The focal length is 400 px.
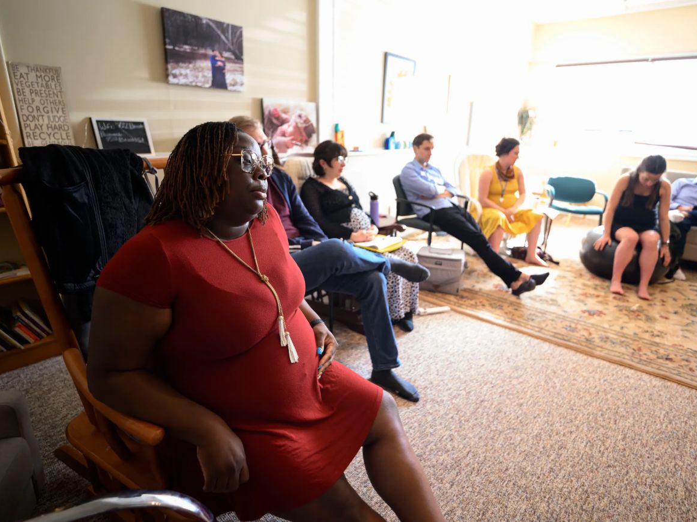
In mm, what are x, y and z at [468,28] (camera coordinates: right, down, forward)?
(1458, -2832, 4897)

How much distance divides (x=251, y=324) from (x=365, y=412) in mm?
381

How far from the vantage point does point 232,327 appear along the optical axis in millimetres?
822

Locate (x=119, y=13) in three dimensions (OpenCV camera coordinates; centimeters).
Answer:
(-127, -137, 224)

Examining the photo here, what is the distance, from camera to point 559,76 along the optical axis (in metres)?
6.12

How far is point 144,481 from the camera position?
93 cm

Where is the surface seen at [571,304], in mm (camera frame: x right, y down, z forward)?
(1668, 329, 2997)

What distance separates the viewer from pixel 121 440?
0.95 m

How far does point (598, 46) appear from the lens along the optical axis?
5.71 meters

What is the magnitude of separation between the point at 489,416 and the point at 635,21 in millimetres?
6226

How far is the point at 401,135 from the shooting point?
177 inches

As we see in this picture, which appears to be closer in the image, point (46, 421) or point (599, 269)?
point (46, 421)

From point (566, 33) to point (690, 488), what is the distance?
6475 millimetres

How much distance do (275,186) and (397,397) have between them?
51.3 inches

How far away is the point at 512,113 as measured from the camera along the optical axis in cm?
632

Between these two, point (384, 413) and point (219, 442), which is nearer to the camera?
point (219, 442)

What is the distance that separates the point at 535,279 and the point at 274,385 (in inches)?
109

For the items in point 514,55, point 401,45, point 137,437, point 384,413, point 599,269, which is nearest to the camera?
point 137,437

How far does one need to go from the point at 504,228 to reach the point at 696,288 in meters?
1.65

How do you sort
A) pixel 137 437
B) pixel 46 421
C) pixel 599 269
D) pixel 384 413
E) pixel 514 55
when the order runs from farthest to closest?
pixel 514 55, pixel 599 269, pixel 46 421, pixel 384 413, pixel 137 437

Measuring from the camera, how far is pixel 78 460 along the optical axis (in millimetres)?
1316

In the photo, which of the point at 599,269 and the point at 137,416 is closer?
the point at 137,416

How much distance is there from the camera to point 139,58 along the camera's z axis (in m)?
2.38
